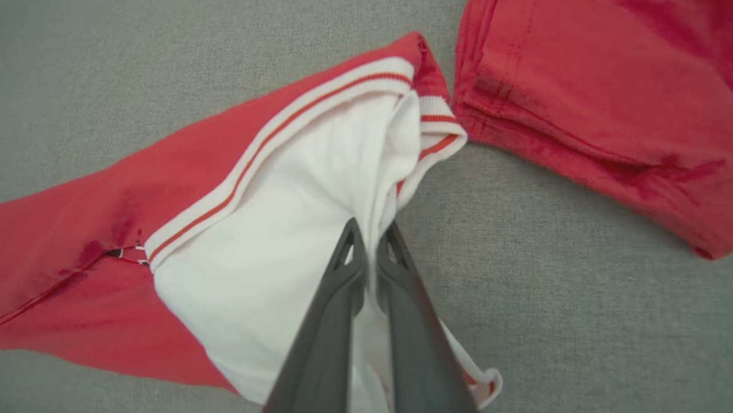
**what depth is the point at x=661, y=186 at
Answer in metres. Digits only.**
0.128

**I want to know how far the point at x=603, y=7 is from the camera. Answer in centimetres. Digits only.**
13.7

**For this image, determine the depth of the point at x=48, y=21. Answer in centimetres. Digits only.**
30.0

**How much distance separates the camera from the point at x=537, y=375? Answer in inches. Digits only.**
5.9

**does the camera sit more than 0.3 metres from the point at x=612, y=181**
no

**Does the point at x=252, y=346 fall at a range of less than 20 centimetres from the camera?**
yes

